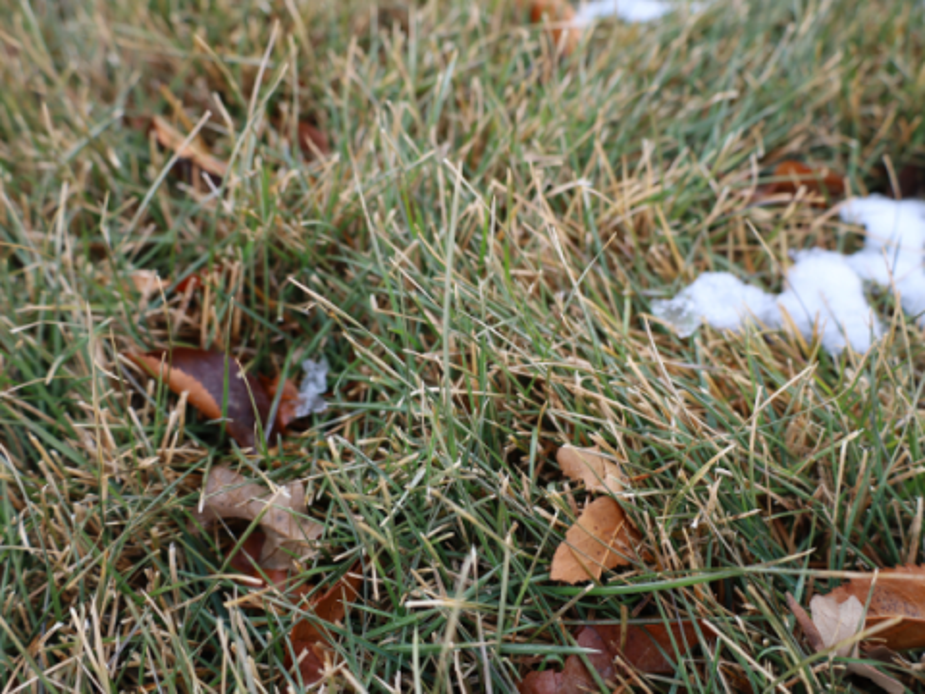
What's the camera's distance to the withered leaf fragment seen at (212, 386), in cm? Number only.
34.3
